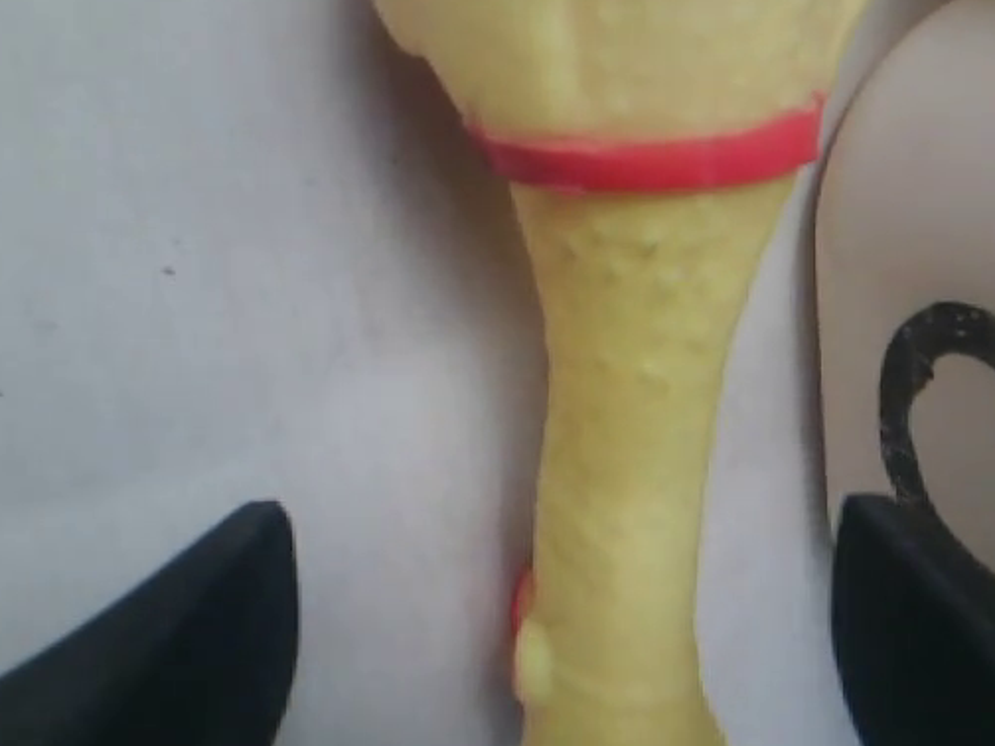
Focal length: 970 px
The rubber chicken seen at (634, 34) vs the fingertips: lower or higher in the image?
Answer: higher
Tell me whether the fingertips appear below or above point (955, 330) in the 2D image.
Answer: below
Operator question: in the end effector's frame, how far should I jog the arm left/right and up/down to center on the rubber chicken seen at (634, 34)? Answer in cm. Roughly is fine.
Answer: 1 cm to the right, 6 cm up
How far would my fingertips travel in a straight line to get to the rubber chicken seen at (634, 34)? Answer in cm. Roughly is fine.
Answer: 6 cm
